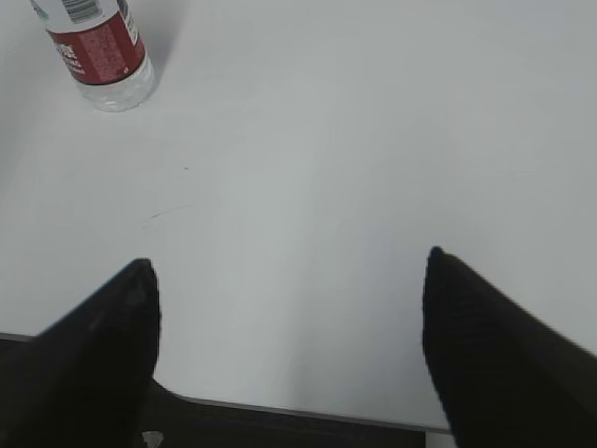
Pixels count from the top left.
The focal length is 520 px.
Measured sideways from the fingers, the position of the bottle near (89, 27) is 5.3 in to the left.
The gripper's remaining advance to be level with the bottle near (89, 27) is 11.0 in.
